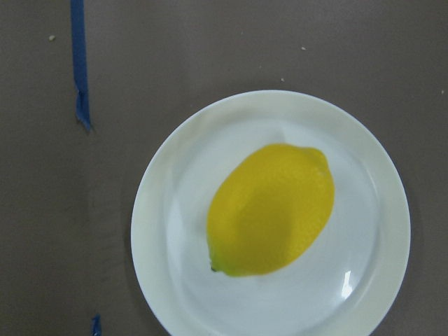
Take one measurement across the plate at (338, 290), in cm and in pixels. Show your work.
Actual size ≈ 18.7 cm
Edge pixels: (133, 213), (408, 213)
Apparent size = 408 - 133 = 275 px
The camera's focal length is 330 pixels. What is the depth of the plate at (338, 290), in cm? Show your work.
Depth = focal length × actual size / apparent size = 330 × 18.7 / 275 = 22.4 cm
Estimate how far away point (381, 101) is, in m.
0.24
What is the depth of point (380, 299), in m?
0.23
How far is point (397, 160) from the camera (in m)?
0.24
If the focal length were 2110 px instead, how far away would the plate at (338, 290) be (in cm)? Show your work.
Depth = focal length × actual size / apparent size = 2110 × 18.7 / 275 = 143.5 cm
